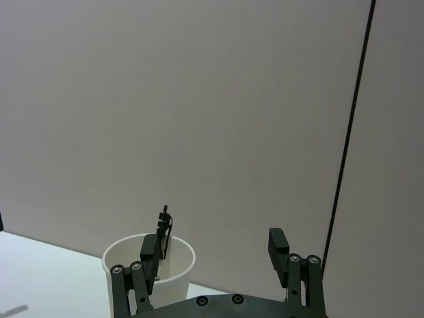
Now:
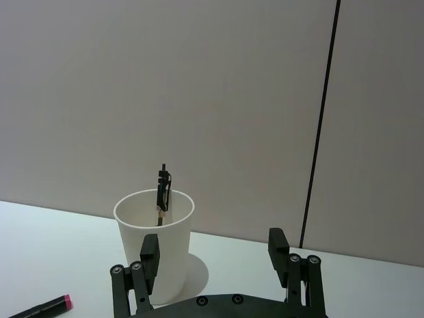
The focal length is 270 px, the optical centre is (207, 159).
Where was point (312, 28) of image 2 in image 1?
[332, 74]
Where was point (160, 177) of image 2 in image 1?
[160, 220]
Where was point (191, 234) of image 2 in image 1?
[190, 286]
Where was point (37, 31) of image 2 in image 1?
[54, 62]
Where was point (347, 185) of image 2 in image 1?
[370, 245]
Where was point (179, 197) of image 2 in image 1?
[179, 245]
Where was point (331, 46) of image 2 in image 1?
[353, 93]
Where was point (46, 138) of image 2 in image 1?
[47, 168]
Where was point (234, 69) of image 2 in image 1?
[249, 110]
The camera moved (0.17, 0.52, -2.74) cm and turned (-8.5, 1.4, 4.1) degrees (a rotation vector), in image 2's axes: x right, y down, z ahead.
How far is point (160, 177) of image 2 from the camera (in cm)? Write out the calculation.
In image 1: (160, 220)
Lens distortion: small
Without the rotation = (160, 220) rotated by (8.5, -1.4, -4.1) degrees = (157, 183)
Shift in y = 183 - 177 = 6 px, too small to triangulate
Estimated depth ≈ 33.1 cm
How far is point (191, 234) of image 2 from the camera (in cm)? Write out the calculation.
In image 1: (190, 286)
Lens distortion: small
Without the rotation = (190, 286) rotated by (8.5, -1.4, -4.1) degrees = (192, 241)
Shift in y = 241 - 234 = 7 px, too small to triangulate
Estimated depth ≈ 44.0 cm
